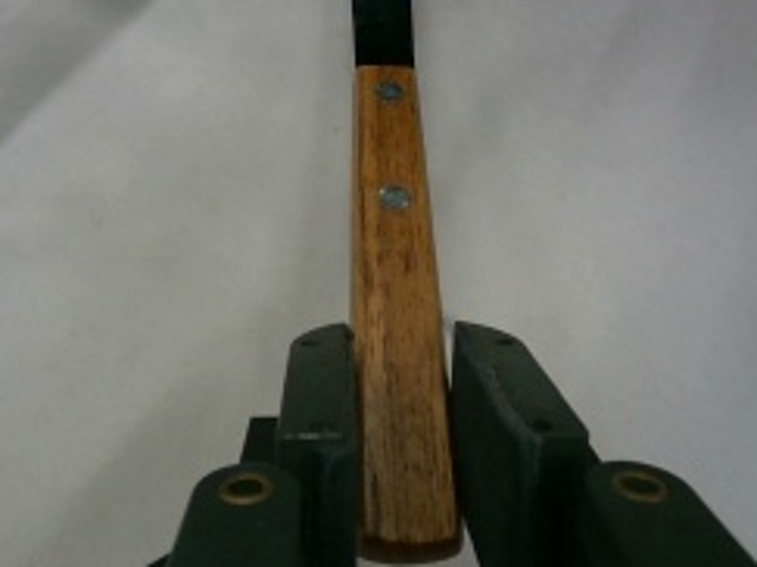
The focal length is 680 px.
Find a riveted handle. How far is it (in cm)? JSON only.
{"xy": [397, 306], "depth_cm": 9.5}
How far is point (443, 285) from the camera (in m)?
0.150
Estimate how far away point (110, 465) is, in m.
0.129
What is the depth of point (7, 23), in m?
0.168
